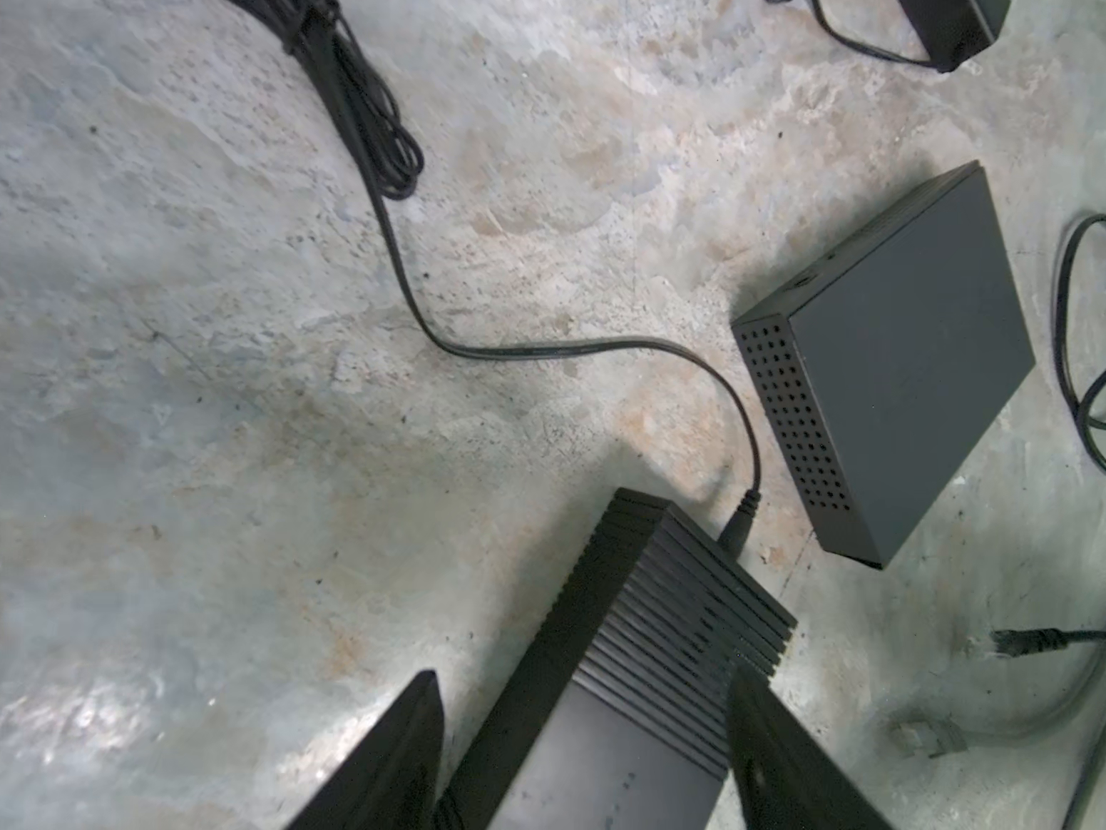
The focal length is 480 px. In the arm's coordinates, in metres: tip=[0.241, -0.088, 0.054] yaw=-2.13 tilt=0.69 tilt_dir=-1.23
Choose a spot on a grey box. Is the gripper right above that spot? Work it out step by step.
Grey box: pixel (887, 350)
Going straight down, the gripper lands at: (501, 614)
Offset right in the image ≈ 0.146 m
Offset up in the image ≈ 0.078 m
Image right, in the arm's axes = (cos(yaw), sin(yaw)) = (cos(-2.13), sin(-2.13)) = (-0.531, -0.848)
Image up, in the arm's axes = (-sin(yaw), cos(yaw)) = (0.848, -0.531)
Move = offset right × image right + offset up × image up = 0.146 × (-0.531, -0.848) + 0.078 × (0.848, -0.531) = (-0.011, -0.165) m
New position = tip + move = (0.241, -0.088) + (-0.011, -0.165) = (0.230, -0.253) m
Distance to move = √((-0.011)² + (-0.165)²) = 0.165 m
Lined up (within 0.02 m)? 0.165 ≥ 0.02, so no
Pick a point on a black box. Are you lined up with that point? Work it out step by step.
Black box: pixel (953, 4)
Going straight down, the gripper lands at: (501, 614)
Offset right in the image ≈ 0.218 m
Offset up in the image ≈ 0.242 m
Image right, in the arm's axes = (cos(yaw), sin(yaw)) = (cos(-2.13), sin(-2.13)) = (-0.531, -0.848)
Image up, in the arm's axes = (-sin(yaw), cos(yaw)) = (0.848, -0.531)
Move = offset right × image right + offset up × image up = 0.218 × (-0.531, -0.848) + 0.242 × (0.848, -0.531) = (0.089, -0.313) m
New position = tip + move = (0.241, -0.088) + (0.089, -0.313) = (0.330, -0.401) m
Distance to move = √(0.089² + (-0.313)²) = 0.325 m
Lined up (within 0.02 m)? 0.325 ≥ 0.02, so no
